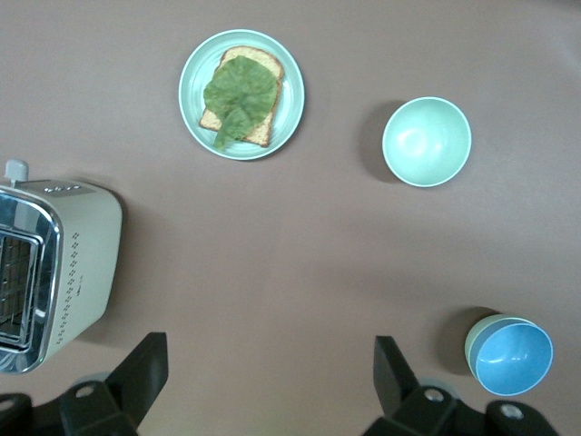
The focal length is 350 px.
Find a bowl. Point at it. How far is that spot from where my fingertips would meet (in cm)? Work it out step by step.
Where the fingertips would meet: at (271, 354), depth ≈ 16.4 cm
Bowl: at (427, 133), depth ≈ 57.5 cm
Ahead = object depth - fingertip depth = 57.5 - 16.4 = 41.1 cm
Right of the fingertips ≈ 23.0 cm
Down from the fingertips ≈ -20.6 cm
Distance = √(ahead² + right² + down²) = √(41.1² + 23.0² + (-20.6)²) = 51.4 cm
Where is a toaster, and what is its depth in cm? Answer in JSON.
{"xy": [59, 224], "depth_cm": 44.4}
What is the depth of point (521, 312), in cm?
63.3
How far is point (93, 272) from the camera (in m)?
0.54
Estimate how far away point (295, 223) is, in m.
0.61
